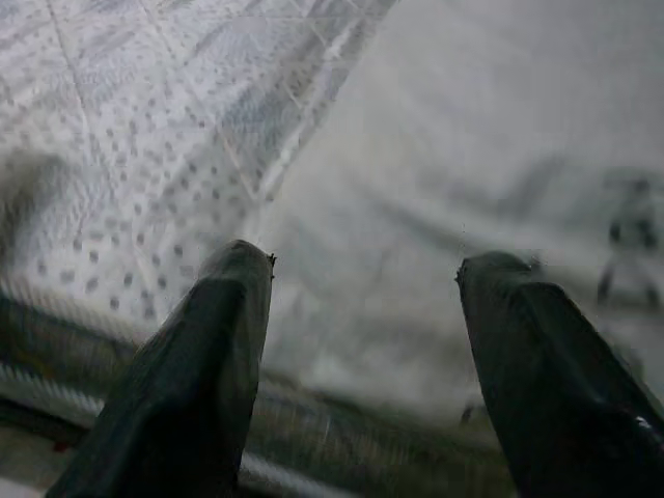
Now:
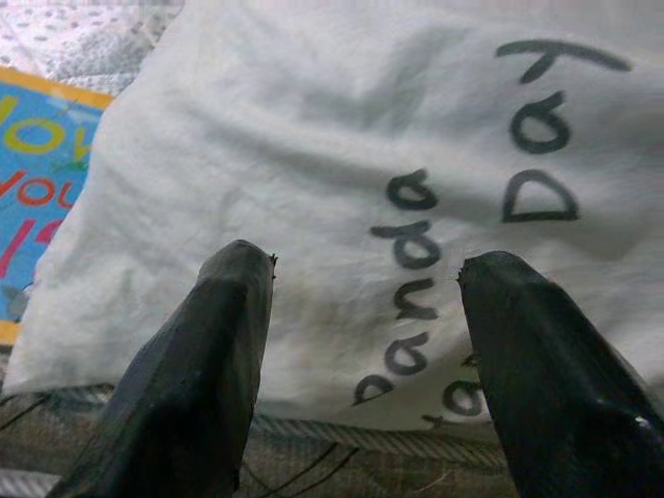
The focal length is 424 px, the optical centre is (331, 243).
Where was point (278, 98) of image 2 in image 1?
[432, 189]
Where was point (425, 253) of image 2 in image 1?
hidden
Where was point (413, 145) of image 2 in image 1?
[532, 235]
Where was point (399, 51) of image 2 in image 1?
[527, 166]
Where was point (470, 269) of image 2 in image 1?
on the gripper
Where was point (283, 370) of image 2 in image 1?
[410, 386]
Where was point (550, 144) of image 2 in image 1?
[640, 246]
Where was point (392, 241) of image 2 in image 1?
hidden
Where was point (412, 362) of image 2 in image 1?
hidden
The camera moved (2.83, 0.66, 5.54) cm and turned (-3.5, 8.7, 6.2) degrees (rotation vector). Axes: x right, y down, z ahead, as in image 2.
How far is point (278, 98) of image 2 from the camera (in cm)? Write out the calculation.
Match in image 1: (432, 189)
Lens distortion: small
Without the rotation = (432, 189) rotated by (3.5, -8.7, -6.2) degrees = (359, 157)
Shift in x = 359 - 278 = 81 px
Pixels from centre = 359 - 331 = 28 px
Depth = (focal length * move right - pixels from centre * move ahead) / shift = (424 * 2.83 - 28 * 5.54) / 81 = (1199.92 - 155.12) / 81 = 1044.8 / 81 = 12.9 cm
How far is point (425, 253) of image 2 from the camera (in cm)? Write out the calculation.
Match in image 1: hidden, so can't triangulate
Depth ~ 12.7 cm
